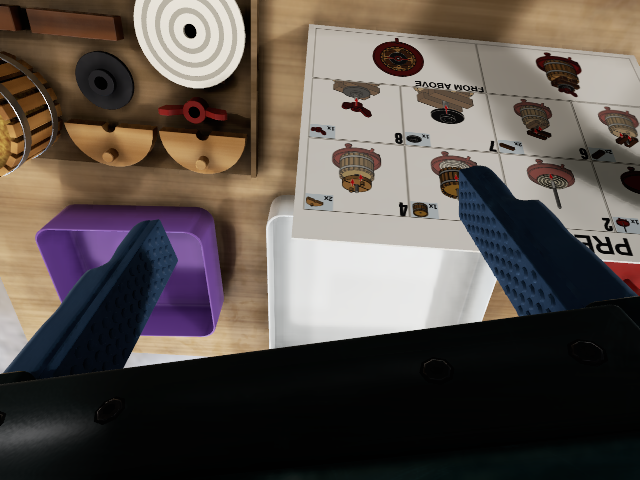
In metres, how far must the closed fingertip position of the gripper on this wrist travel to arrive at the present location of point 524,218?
0.07

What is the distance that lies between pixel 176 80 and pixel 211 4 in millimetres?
102

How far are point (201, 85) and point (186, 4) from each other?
0.09m

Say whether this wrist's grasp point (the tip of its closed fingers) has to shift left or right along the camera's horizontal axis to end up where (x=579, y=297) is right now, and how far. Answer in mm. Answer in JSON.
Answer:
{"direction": "right", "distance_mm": 56}

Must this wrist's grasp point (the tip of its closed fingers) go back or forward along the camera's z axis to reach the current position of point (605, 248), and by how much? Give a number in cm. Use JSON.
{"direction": "forward", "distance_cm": 22.6}

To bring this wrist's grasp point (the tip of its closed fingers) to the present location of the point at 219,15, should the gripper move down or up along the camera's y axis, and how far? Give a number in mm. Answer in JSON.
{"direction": "up", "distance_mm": 257}

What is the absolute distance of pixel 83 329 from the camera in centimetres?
10.3

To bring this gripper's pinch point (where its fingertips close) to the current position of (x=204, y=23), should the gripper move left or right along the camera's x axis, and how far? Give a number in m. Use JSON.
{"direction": "left", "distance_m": 0.134}

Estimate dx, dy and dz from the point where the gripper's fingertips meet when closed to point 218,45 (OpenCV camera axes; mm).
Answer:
(-120, -230, 341)

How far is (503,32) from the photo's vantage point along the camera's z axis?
508 mm

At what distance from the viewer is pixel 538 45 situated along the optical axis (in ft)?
1.70

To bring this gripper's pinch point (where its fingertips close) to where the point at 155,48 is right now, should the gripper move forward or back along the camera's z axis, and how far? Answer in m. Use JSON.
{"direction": "forward", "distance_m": 0.343}

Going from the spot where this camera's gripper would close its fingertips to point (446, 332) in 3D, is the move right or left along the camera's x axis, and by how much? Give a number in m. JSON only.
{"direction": "right", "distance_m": 0.024}

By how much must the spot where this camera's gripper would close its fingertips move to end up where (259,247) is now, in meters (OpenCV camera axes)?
(-0.098, 0.021, 0.529)

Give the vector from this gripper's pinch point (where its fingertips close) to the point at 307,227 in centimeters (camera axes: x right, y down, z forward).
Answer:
(-0.7, -0.3, 21.2)

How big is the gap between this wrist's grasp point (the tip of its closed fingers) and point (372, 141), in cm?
28.7

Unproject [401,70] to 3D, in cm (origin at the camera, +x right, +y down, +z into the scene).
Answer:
(9.5, -19.9, 47.1)

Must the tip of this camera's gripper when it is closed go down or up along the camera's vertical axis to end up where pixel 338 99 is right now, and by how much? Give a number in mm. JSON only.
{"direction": "up", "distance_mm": 146}

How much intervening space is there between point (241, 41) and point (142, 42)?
0.12m

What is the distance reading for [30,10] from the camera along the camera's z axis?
467 mm
